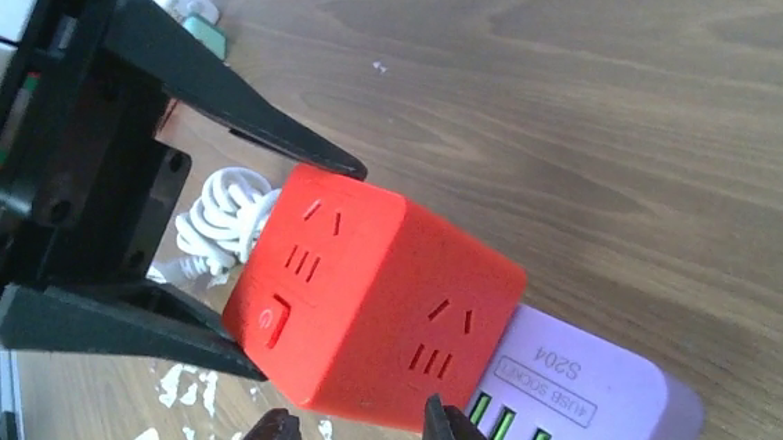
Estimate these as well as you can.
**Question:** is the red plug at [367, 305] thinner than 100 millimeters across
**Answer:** yes

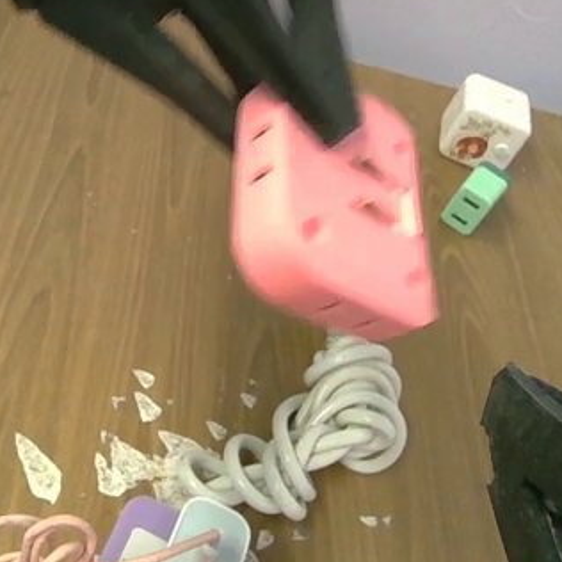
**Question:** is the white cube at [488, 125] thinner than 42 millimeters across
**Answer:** no

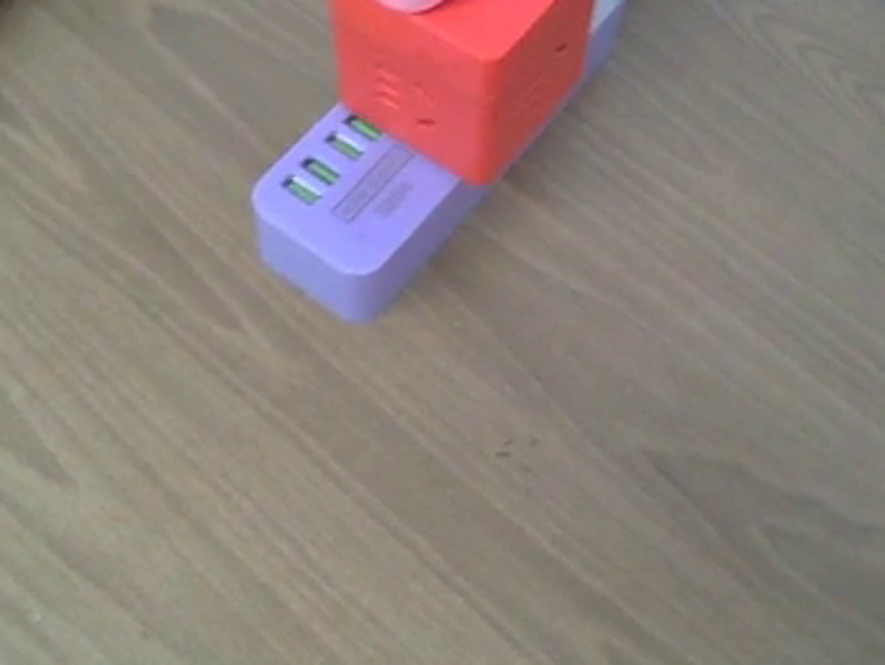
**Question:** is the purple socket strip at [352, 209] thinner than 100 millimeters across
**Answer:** yes

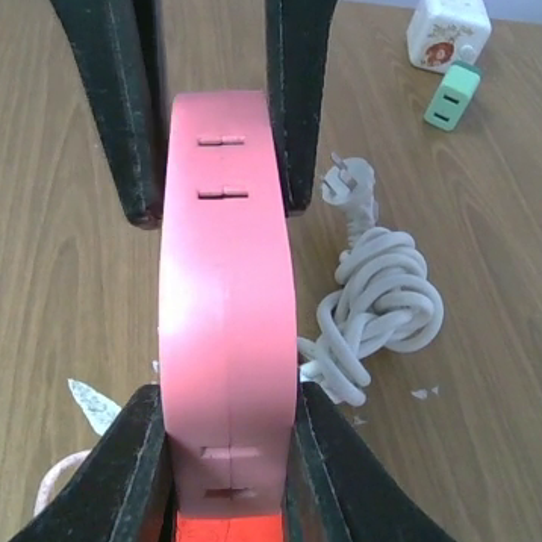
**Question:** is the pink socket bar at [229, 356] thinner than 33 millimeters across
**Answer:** yes

